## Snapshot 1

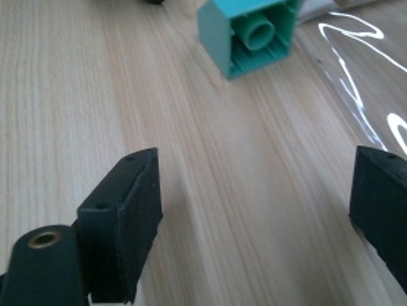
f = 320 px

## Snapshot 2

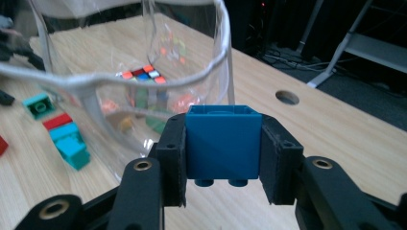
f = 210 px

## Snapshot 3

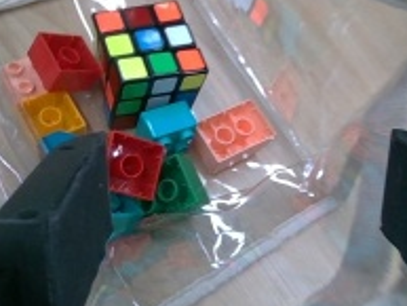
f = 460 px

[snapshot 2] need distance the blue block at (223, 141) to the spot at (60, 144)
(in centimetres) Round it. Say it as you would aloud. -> Twenty-five centimetres.
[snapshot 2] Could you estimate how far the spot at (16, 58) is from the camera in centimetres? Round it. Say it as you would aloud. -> Thirty-seven centimetres.
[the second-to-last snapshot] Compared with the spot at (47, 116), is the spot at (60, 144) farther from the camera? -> No.
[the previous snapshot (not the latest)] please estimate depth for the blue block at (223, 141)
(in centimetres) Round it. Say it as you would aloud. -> Eight centimetres.
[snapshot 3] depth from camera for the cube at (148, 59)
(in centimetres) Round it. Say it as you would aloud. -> Twenty-seven centimetres.
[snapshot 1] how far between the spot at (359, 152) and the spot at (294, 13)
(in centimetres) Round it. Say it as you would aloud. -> Six centimetres.
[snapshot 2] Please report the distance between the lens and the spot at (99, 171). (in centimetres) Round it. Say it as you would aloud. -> Twenty-seven centimetres.
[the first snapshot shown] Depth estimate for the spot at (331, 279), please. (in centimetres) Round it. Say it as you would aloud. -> Nine centimetres.
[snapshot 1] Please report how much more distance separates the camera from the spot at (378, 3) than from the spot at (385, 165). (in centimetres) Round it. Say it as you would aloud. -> Eight centimetres.
